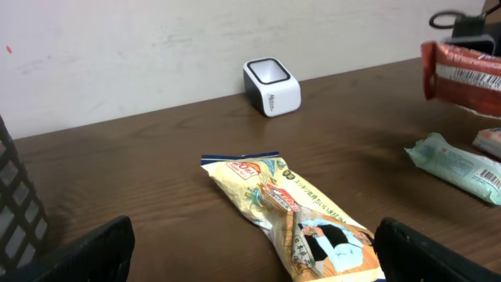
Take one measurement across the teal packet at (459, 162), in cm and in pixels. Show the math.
Actual size ≈ 4.3 cm
Edges: (450, 182), (465, 151)
Apparent size = √((465 − 450)² + (182 − 151)²) = 34 px
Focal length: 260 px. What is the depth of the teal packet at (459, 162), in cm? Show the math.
Depth = focal length × actual size ÷ apparent size = 260 × 4.3 ÷ 34 = 32.9 cm
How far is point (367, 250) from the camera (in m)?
0.217
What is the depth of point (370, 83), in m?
0.643
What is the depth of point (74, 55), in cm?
47.7
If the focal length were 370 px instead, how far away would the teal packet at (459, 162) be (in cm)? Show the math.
Depth = focal length × actual size ÷ apparent size = 370 × 4.3 ÷ 34 = 46.8 cm
